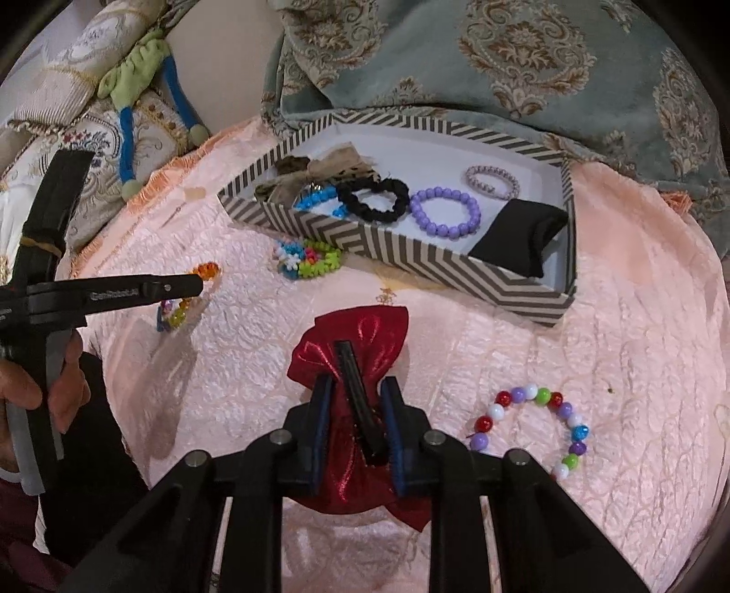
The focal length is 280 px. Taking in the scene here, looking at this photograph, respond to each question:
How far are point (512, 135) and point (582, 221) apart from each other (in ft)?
0.540

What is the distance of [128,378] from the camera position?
184 millimetres

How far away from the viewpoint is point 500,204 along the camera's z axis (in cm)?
22.4

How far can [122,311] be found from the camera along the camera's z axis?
0.746ft

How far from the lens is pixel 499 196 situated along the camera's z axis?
22.8 cm

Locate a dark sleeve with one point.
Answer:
(91, 434)

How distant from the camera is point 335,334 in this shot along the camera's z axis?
0.134 metres

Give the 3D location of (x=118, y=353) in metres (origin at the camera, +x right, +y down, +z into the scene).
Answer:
(-0.231, 0.042, 0.201)

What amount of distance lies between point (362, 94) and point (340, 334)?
43.0cm

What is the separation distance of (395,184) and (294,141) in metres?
0.176

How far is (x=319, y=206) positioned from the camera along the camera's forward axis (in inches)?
10.32

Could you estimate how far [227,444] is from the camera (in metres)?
0.143

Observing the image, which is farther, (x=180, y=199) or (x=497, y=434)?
(x=180, y=199)

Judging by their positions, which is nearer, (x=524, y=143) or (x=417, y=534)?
(x=417, y=534)

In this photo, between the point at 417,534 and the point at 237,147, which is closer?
the point at 417,534

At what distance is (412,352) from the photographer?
162 mm

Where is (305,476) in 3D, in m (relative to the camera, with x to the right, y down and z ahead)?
(-0.013, 0.045, 0.066)

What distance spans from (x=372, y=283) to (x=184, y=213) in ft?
1.066
